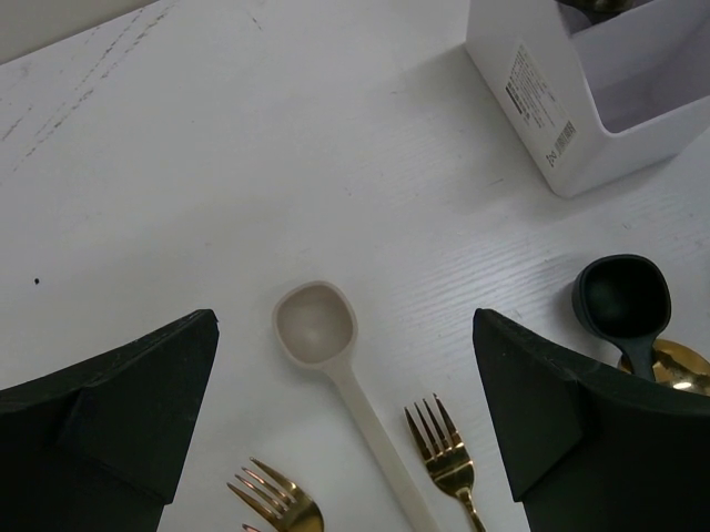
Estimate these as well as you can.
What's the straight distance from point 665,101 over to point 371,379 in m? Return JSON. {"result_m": 0.251}
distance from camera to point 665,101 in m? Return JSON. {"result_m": 0.269}
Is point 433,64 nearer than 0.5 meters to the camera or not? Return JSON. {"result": true}
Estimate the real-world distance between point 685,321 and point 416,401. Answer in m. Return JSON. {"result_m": 0.158}
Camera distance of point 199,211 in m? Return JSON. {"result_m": 0.299}
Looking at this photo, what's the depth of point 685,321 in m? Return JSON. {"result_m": 0.243}
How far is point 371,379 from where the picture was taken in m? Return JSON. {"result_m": 0.253}
